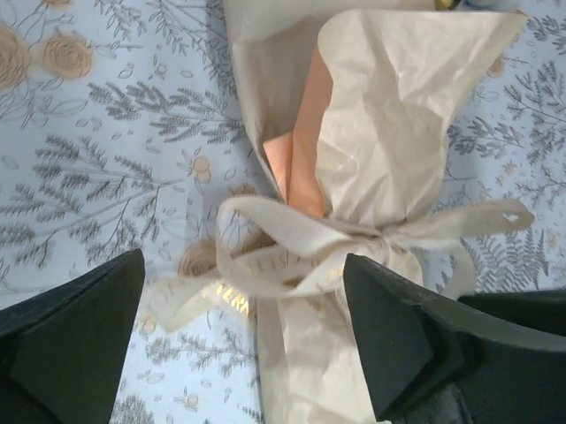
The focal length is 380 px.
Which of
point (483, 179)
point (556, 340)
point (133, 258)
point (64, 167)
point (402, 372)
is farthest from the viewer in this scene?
point (483, 179)

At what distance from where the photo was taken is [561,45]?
1.330 ft

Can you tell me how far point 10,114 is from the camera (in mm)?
208

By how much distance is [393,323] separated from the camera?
4.02 inches

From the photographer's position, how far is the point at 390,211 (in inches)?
10.13

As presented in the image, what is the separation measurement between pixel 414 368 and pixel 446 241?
218 millimetres

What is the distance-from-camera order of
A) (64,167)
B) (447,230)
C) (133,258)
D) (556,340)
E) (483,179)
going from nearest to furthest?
(556,340) → (133,258) → (64,167) → (447,230) → (483,179)

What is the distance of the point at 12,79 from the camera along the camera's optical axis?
0.21 metres

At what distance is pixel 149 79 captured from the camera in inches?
9.48

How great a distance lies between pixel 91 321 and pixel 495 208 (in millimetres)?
273

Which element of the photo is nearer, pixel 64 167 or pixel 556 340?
pixel 556 340

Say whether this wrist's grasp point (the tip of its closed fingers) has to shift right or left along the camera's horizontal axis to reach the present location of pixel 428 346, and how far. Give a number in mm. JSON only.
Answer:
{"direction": "right", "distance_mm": 46}

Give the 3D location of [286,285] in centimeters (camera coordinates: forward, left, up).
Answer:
(24.2, -0.1, -4.7)

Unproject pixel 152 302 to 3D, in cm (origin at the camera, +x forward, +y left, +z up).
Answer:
(24.5, 8.7, -6.0)

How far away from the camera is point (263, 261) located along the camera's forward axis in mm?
263

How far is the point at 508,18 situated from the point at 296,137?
13.3 cm

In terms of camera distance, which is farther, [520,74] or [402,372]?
[520,74]

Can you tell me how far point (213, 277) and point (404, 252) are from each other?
13.6 centimetres

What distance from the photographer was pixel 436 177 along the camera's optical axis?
0.26m

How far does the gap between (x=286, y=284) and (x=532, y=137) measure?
30.7 cm

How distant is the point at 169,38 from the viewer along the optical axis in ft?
0.80

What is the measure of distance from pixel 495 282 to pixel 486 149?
0.13m

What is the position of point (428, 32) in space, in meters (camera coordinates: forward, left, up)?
(0.211, -0.077, 0.097)

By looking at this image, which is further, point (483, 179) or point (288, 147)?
point (483, 179)

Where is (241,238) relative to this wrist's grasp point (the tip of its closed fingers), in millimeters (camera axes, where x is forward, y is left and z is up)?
(122, 14, 1)

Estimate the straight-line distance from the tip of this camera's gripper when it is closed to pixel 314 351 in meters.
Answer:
0.12

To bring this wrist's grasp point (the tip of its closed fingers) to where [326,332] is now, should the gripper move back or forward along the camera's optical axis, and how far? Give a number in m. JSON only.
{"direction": "forward", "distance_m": 0.090}
